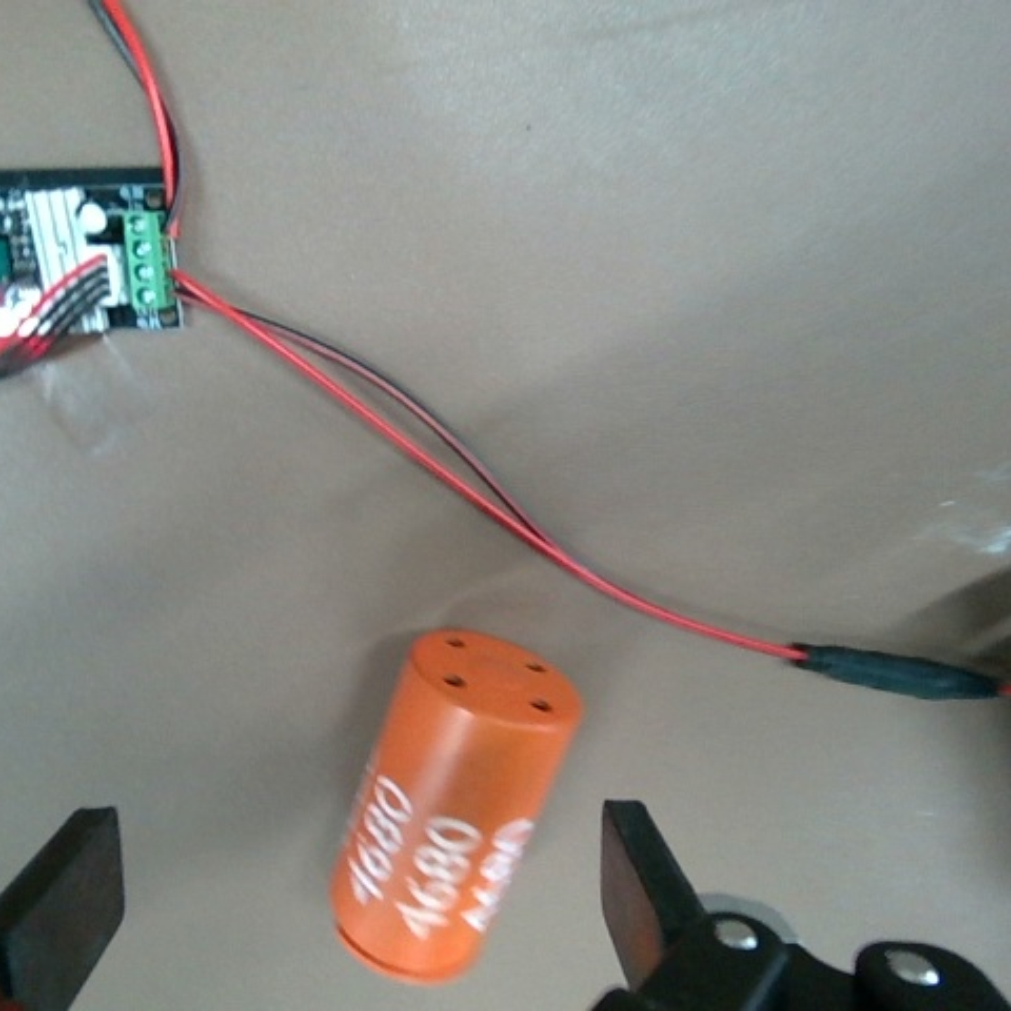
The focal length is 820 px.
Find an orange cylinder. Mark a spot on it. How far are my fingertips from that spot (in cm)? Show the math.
Where the fingertips would meet: at (366, 823), depth: about 16.4 cm
Orange cylinder: at (483, 717), depth: about 18.7 cm
Forward = object depth - fingertip depth = 18.7 - 16.4 = 2.3 cm
Right of the fingertips: about 2.5 cm
Down from the fingertips: about -1.6 cm
Straight-line distance = sqrt(forward^2 + right^2 + down^2) = sqrt(2.3^2 + 2.5^2 + (-1.6)^2) = 3.8 cm
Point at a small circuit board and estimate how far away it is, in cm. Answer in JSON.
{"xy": [24, 226], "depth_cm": 17.7}
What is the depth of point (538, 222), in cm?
19.1
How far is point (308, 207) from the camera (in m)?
0.188
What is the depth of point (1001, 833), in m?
0.254
